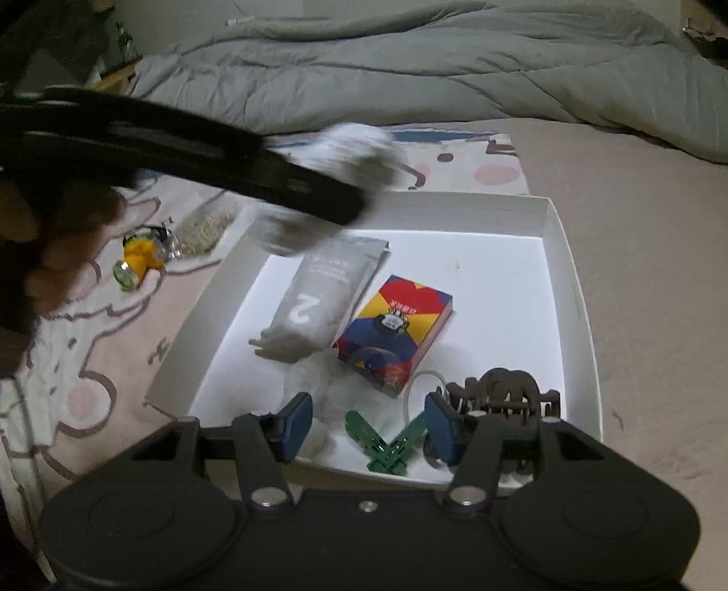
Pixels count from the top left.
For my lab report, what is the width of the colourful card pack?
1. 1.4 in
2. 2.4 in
2.
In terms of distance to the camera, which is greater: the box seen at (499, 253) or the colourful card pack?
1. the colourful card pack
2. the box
2.
